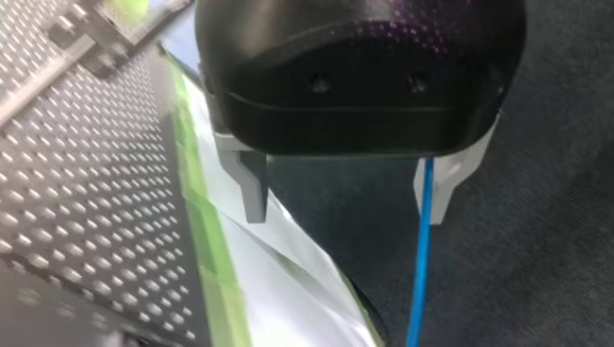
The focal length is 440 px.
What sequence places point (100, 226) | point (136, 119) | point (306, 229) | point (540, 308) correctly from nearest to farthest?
point (100, 226)
point (136, 119)
point (540, 308)
point (306, 229)

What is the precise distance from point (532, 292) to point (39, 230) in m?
0.54

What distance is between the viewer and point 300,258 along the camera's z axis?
66.8 cm

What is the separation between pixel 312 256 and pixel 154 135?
36.8cm

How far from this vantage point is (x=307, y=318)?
0.52m

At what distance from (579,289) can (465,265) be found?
0.645 feet

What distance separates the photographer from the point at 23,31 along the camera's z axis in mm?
389

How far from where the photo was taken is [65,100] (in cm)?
36.8

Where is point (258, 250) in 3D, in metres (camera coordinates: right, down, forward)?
(-0.063, 0.075, 0.517)

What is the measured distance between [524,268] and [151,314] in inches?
19.84

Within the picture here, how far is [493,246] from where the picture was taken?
2.232 ft

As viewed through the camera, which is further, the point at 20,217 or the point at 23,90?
the point at 20,217

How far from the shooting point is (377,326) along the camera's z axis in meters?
0.78

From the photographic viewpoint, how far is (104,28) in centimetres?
17.1

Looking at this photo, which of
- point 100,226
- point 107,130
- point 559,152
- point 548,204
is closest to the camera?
point 100,226

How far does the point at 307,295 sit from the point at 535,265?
0.30 meters

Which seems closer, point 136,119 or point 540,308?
point 136,119

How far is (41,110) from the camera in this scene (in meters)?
0.32

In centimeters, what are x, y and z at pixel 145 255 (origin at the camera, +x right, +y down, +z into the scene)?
(-11.8, 4.8, 31.4)

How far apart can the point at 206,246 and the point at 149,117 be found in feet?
0.62

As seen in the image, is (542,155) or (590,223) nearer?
(590,223)

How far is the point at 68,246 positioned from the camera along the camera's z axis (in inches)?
10.04

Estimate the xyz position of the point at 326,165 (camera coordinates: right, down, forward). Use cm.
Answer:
(2.9, -4.3, 87.5)
